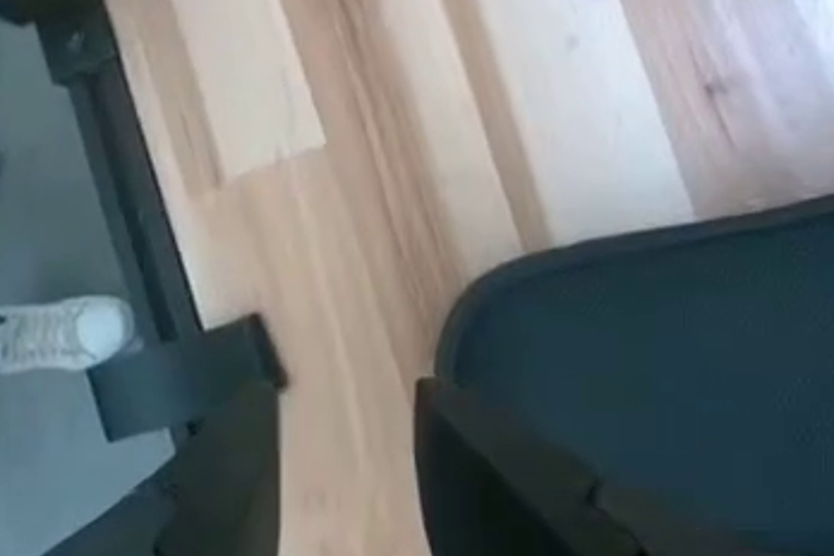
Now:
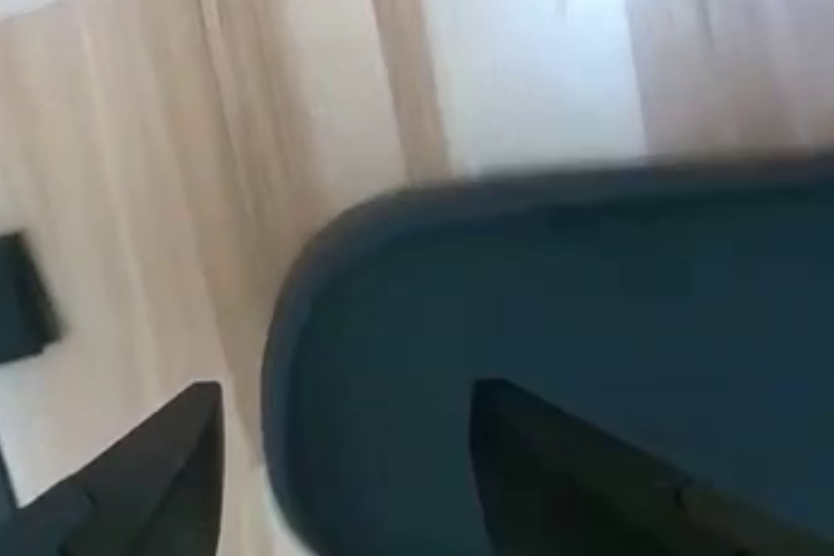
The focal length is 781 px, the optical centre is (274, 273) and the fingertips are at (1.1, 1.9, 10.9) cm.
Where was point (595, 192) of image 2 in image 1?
[647, 241]
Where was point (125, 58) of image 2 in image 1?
[324, 193]
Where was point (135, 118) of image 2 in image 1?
[333, 232]
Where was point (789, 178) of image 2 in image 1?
[775, 218]
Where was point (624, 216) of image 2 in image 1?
[668, 254]
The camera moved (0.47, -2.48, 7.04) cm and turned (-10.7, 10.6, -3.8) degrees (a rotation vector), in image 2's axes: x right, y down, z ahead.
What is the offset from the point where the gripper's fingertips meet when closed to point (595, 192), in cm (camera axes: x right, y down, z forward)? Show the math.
In image 1: (647, 241)
Lens distortion: small
Without the rotation = (647, 241) rotated by (10.7, -10.6, 3.8) degrees = (494, 118)
Disparity in x = 494 − 595 = -101 px
Pixels from centre = 494 − 274 = 220 px
Depth = (focal length × move right − pixels from centre × move ahead) / disparity = (781 × 0.47 − 220 × 7.04) / (-101) = (367.07 − 1548.8) / (-101) = -1181.73 / (-101) = 11.7 cm
Right of the camera = (x − centre x) × depth / focal length = (595 − 274) × 11.7 / 781 = 4.8 cm
Down from the camera = (y − centre y) × depth / focal length = (192 − 273) × 11.7 / 781 = -1.2 cm
From the fingertips = (right, down, depth) − fingertips = (4.8, -1.2, 11.7) − (1.1, 1.9, 10.9) = (3.7, -3.1, 0.8) cm
If I closed now, would that point be between the fingertips? no
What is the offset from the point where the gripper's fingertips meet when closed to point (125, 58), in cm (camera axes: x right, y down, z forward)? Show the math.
In image 1: (324, 193)
Lens distortion: small
Without the rotation = (324, 193) rotated by (10.7, -10.6, 3.8) degrees = (188, 39)
Disparity in x = 188 − 125 = 63 px
Pixels from centre = 188 − 274 = -86 px
Depth = (focal length × move right − pixels from centre × move ahead) / disparity = (781 × 0.47 − (-86) × 7.04) / 63 = (367.07 − (-605.44)) / 63 = 972.51 / 63 = 15.4 cm
Right of the camera = (x − centre x) × depth / focal length = (125 − 274) × 15.4 / 781 = -2.9 cm
Down from the camera = (y − centre y) × depth / focal length = (58 − 273) × 15.4 / 781 = -4.2 cm
From the fingertips = (right, down, depth) − fingertips = (-2.9, -4.2, 15.4) − (1.1, 1.9, 10.9) = (-4.0, -6.1, 4.5) cm
If I closed now, would that point be between the fingertips? no
